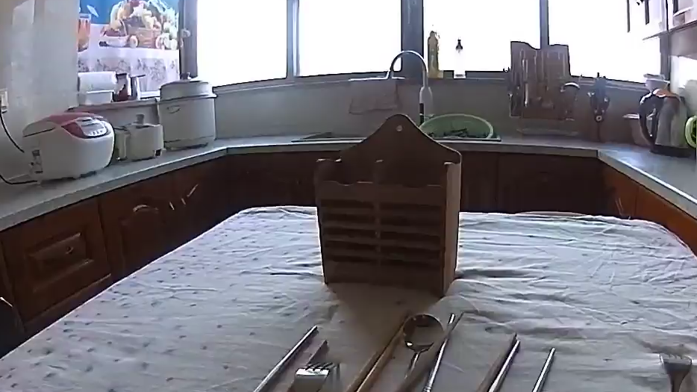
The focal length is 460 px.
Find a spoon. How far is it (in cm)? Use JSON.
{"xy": [423, 331], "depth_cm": 38.5}
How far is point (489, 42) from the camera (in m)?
2.089
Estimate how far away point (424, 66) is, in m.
1.931
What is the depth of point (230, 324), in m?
0.415
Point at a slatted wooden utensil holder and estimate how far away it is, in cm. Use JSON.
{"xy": [389, 196], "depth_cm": 46.4}
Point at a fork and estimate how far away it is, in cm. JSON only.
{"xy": [311, 378], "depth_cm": 32.7}
